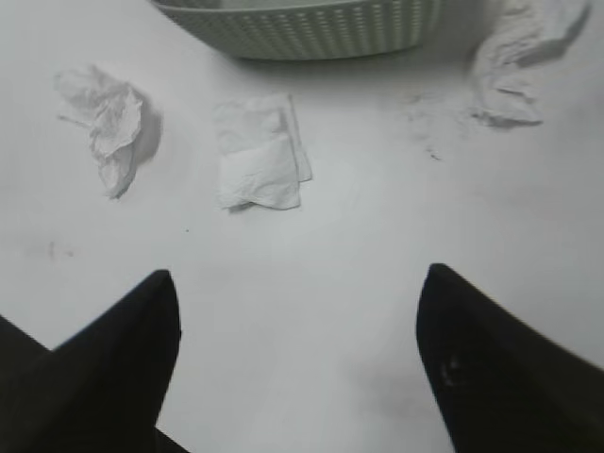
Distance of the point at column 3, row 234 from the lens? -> 39.5 cm
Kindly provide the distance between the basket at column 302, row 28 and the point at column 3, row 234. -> 30.6 cm
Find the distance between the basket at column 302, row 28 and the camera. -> 28.5 cm
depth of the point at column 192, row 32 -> 31.6 cm
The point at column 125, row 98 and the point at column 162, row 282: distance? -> 30.3 cm
